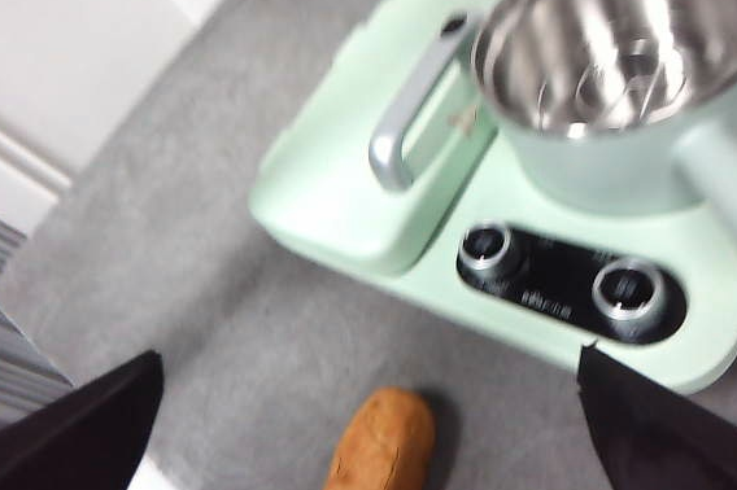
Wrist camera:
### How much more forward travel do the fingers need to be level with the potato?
approximately 169 millimetres

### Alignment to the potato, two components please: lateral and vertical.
right by 5 millimetres / down by 183 millimetres

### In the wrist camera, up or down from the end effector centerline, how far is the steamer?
up by 38 millimetres

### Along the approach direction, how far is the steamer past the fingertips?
approximately 264 millimetres

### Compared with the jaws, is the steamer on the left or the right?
right

